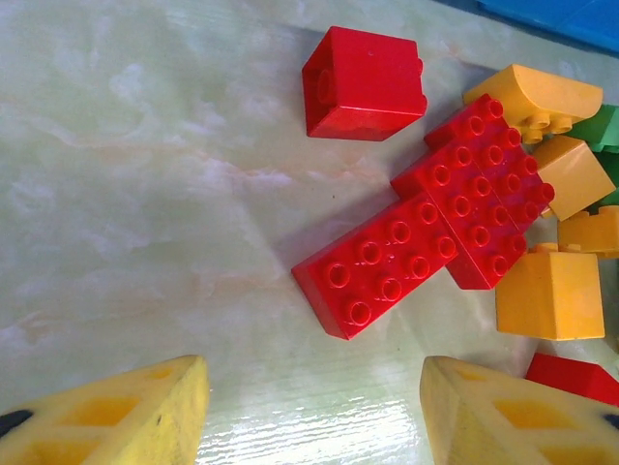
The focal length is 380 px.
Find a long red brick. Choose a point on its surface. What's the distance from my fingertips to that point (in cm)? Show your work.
Where the fingertips would meet: at (313, 351), depth ≈ 9.5 cm
Long red brick: at (381, 271), depth ≈ 14.8 cm
Ahead = object depth - fingertip depth = 14.8 - 9.5 = 5.3 cm
Right of the fingertips ≈ 2.7 cm
Down from the fingertips ≈ -1.4 cm
Distance = √(ahead² + right² + down²) = √(5.3² + 2.7² + (-1.4)²) = 6.1 cm
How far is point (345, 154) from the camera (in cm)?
17.1
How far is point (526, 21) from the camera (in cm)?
20.8
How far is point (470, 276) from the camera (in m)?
0.173
